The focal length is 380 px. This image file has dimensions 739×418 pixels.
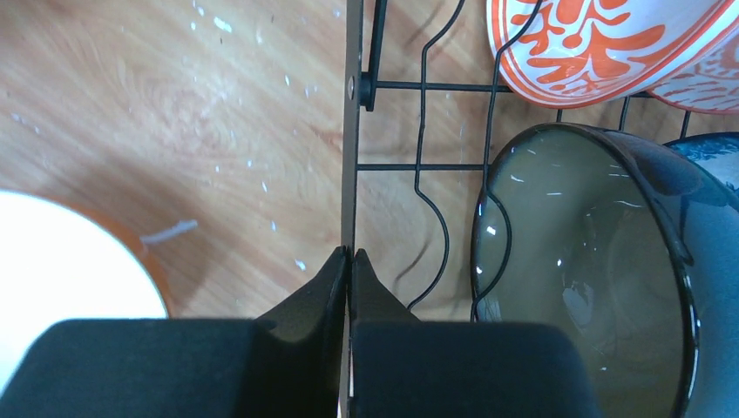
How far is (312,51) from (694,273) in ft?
0.56

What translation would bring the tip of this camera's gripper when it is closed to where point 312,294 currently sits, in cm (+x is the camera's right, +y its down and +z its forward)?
(-0.8, 0.3, -5.3)

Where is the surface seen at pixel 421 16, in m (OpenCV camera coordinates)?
(0.028, -0.095, 0.186)

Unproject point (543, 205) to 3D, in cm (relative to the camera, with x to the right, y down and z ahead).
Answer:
(8.1, 0.0, 17.1)

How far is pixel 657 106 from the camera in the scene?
0.21m

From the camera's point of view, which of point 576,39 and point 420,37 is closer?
point 576,39

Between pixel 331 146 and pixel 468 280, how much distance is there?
0.11 meters

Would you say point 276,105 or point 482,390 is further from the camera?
point 276,105

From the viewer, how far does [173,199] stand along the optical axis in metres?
0.19

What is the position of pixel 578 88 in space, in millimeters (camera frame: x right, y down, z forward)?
(90, -50, 157)

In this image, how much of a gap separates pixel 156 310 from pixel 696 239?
181 millimetres

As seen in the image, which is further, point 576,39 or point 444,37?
point 444,37

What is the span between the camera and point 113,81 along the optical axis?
0.17 metres

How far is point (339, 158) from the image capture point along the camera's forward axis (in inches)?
7.71

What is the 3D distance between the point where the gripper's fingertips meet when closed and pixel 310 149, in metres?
0.07

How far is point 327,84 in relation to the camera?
188 mm

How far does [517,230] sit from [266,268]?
0.434 feet

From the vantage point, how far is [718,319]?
96 mm

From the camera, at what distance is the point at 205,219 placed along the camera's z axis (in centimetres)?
19.4

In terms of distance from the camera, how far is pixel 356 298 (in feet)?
0.30

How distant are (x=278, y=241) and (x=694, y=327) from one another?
0.17 m

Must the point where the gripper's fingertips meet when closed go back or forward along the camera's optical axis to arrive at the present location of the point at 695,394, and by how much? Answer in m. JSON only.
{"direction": "back", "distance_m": 0.054}

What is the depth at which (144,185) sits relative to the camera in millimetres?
186

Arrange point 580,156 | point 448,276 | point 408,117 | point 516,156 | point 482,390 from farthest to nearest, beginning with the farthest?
point 448,276 > point 408,117 > point 516,156 > point 580,156 > point 482,390

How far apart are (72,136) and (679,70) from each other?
25.8 centimetres

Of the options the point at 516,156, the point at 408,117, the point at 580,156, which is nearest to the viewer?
the point at 580,156

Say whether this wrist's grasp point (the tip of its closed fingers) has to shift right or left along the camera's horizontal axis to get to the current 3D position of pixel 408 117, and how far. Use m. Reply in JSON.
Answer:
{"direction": "right", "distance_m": 0.028}
